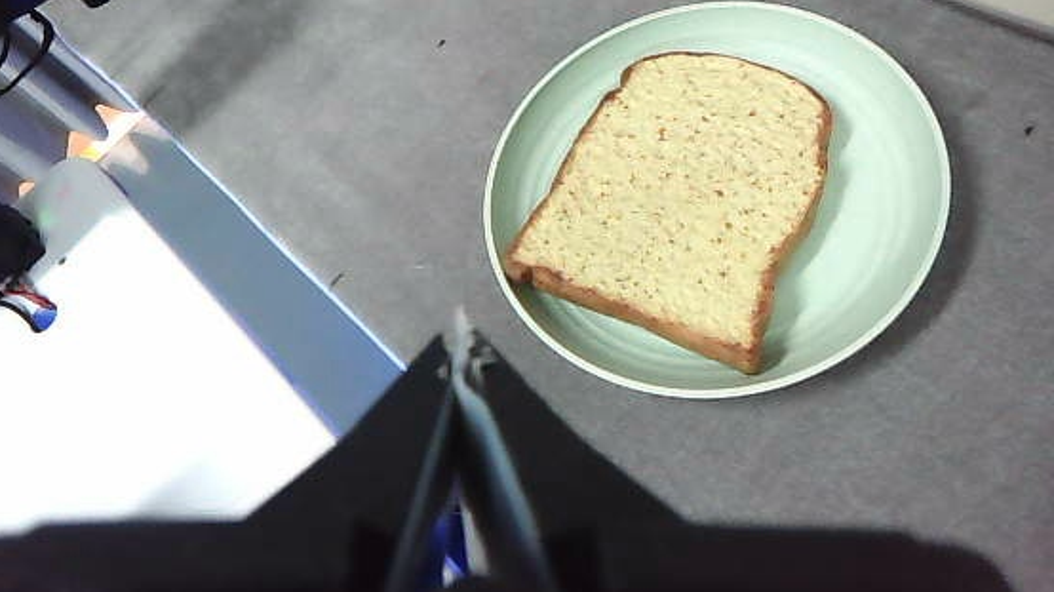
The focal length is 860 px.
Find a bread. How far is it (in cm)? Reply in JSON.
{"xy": [666, 225], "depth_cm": 37.7}
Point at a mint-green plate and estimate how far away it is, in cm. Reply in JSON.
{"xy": [866, 257], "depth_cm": 35.9}
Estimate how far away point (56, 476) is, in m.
0.453
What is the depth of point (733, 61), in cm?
40.9
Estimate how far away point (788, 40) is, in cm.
40.8
